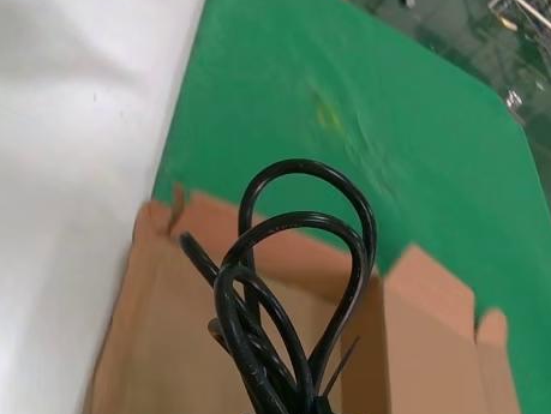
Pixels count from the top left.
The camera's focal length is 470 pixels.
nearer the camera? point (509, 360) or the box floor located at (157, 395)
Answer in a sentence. Out of point (509, 360) and the box floor located at (157, 395), closest to the camera is the box floor located at (157, 395).
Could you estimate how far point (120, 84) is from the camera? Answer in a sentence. The estimated depth of point (120, 84) from the camera is 44.8 cm.
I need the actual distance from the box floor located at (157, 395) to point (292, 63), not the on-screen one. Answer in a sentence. The distance separating the box floor located at (157, 395) and point (292, 63) is roughly 43.5 cm.
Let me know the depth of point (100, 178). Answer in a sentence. The distance from the camera to point (100, 178) is 38.1 cm.
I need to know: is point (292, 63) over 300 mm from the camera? Yes.
